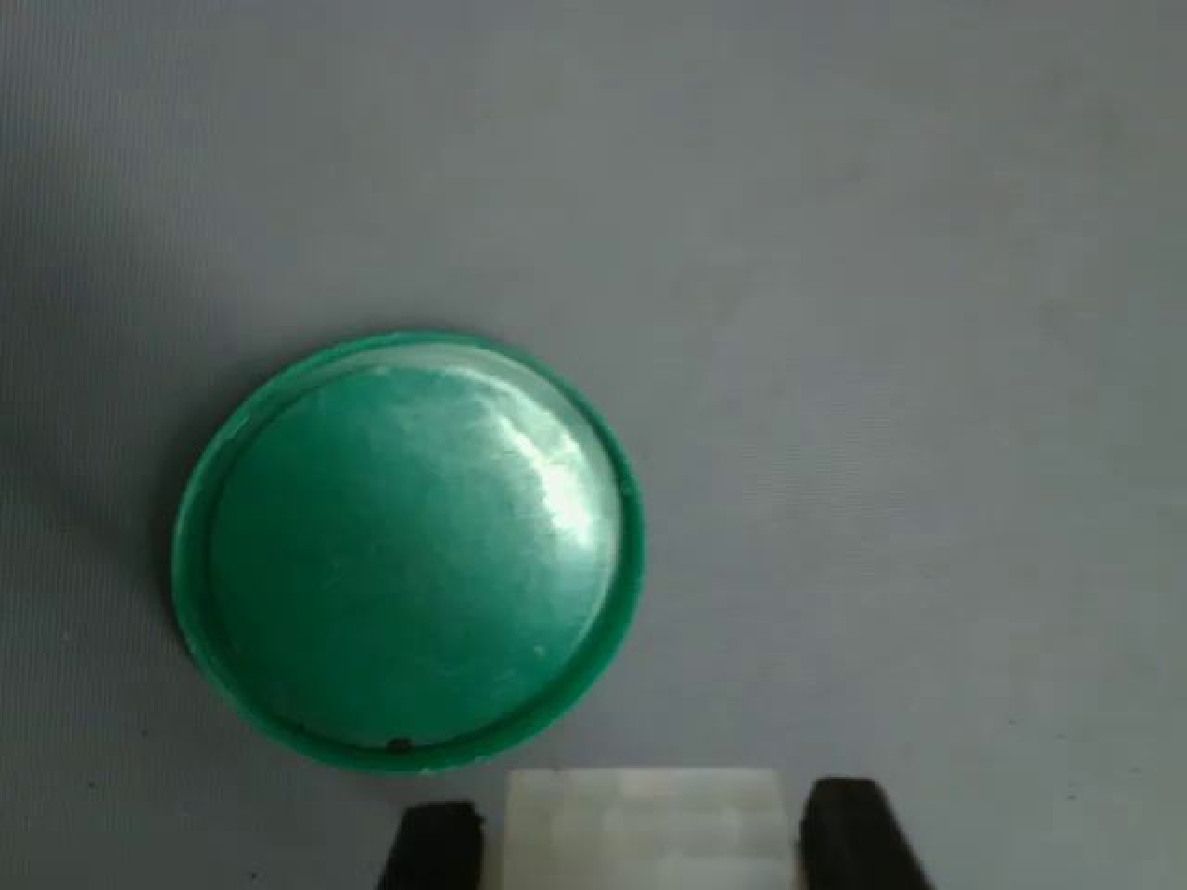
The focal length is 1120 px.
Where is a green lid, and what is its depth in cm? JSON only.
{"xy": [410, 533], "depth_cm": 21.9}
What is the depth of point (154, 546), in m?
0.21
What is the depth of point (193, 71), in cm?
19.7
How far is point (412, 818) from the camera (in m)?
0.10
